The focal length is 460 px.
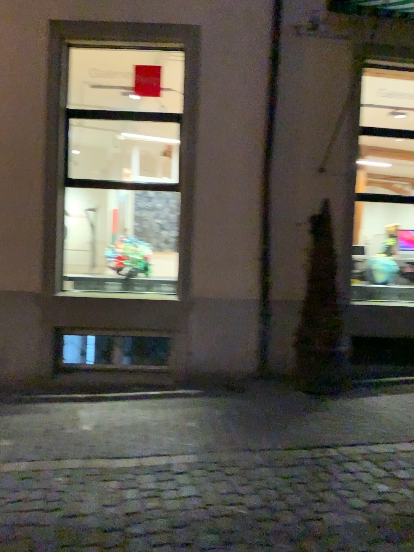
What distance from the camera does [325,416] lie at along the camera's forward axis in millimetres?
4402

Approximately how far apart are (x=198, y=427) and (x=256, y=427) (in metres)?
0.53

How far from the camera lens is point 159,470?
3.36 meters

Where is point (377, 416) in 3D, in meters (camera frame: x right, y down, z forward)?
(1.62, 1.39, 4.34)

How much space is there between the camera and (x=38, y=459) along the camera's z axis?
3.58 meters

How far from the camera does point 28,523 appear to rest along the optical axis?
8.71 ft

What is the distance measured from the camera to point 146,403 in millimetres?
4883

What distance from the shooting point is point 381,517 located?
266cm

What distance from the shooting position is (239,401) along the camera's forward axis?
4867mm

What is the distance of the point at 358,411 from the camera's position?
4.47 metres

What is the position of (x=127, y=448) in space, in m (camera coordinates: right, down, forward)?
(-0.65, 1.47, 3.76)

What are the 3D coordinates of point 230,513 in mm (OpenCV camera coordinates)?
(146, 1449, 2729)

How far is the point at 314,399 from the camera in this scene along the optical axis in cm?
488

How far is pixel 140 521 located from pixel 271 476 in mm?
1028
